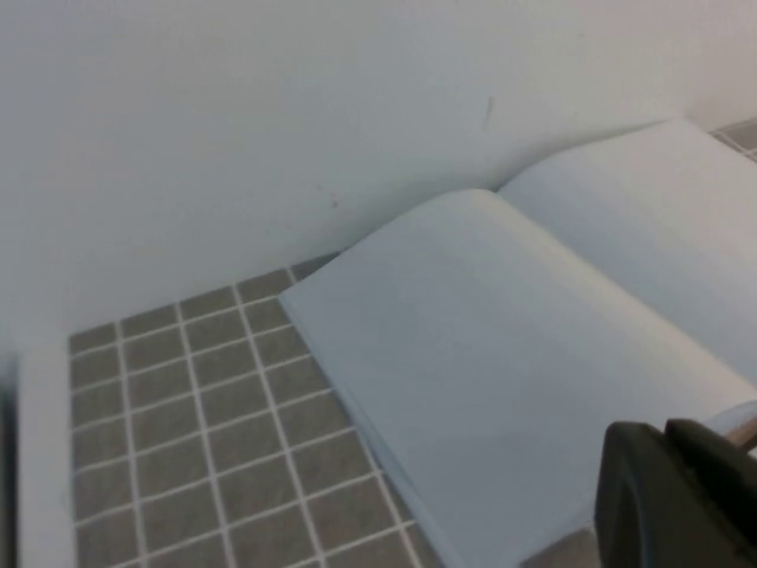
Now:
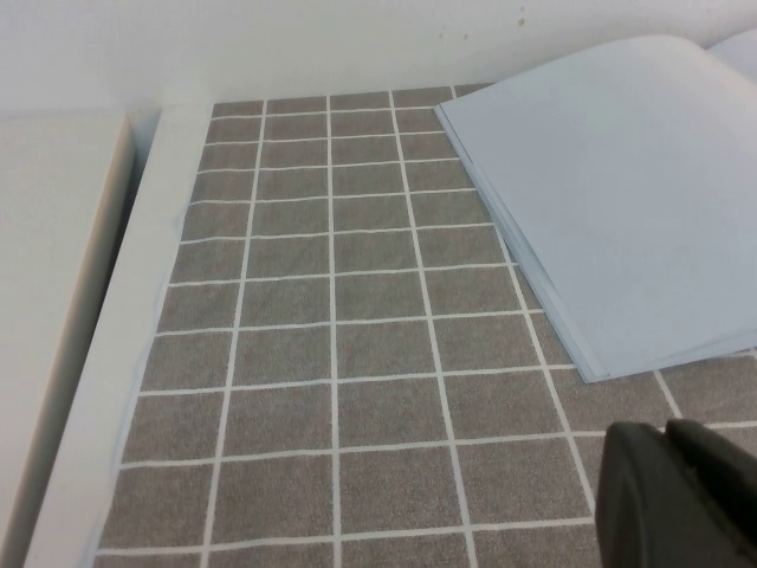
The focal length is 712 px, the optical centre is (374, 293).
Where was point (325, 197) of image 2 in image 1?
[199, 432]
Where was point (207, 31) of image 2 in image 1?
[45, 284]
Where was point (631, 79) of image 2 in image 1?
[439, 247]
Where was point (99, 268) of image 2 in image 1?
[0, 566]
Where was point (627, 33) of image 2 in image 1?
[428, 188]
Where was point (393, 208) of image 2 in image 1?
[263, 431]
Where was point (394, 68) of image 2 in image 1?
[233, 265]
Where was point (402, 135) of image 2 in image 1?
[255, 337]
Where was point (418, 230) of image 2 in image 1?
[291, 451]
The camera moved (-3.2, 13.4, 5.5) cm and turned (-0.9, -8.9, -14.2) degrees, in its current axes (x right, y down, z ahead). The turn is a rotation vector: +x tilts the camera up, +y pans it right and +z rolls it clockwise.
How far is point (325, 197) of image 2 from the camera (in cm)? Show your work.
In image 1: (199, 432)
Lens distortion: small
Without the rotation = (199, 432) rotated by (0.9, 8.9, 14.2) degrees = (286, 384)
Parallax in y = 384 - 197 = 187 px
Pixels from centre = 384 - 293 = 91 px
Depth = (focal length × move down - pixels from centre × move ahead) / parallax = (712 × 13.4 - 91 × 5.5) / 187 = (9540.8 - 500.5) / 187 = 9040.3 / 187 = 48.3 cm
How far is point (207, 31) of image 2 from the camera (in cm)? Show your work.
In image 1: (45, 284)
Lens distortion: small
Without the rotation = (45, 284) rotated by (0.9, 8.9, 14.2) degrees = (183, 211)
Parallax in y = 211 - 31 = 180 px
Pixels from centre = 211 - 293 = -82 px
Depth = (focal length × move down - pixels from centre × move ahead) / parallax = (712 × 13.4 - (-82) × 5.5) / 180 = (9540.8 - (-451)) / 180 = 9991.8 / 180 = 55.5 cm
